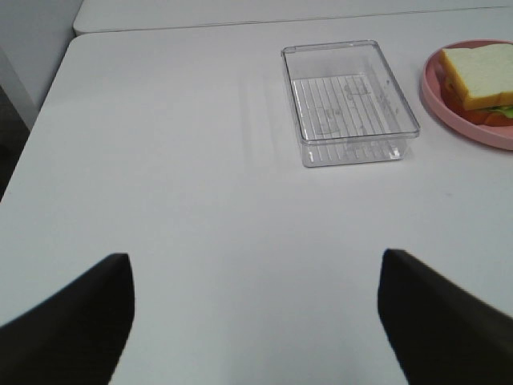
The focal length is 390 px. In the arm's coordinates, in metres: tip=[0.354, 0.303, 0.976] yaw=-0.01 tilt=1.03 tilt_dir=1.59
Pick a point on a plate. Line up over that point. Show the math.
Plate: at (498, 136)
Spot straight below the gripper: below the picture
Error right in the picture ≈ 0.276 m
Error up in the picture ≈ 0.272 m
Picture right, in the arm's axes = (cos(yaw), sin(yaw)) = (cos(-0.01), sin(-0.01)) = (1.000, -0.010)
Picture up, in the arm's axes = (-sin(yaw), cos(yaw)) = (0.010, 1.000)
Move = error right * picture right + error up * picture up = 0.276 * (1.000, -0.010) + 0.272 * (0.010, 1.000) = (0.279, 0.269) m
New position = tip + move = (0.354, 0.303) + (0.279, 0.269) = (0.633, 0.572) m
Length of the move = sqrt(0.279^2 + 0.269^2) = 0.388 m
Already lined up (within 0.02 m)? 0.388 >= 0.02, so no
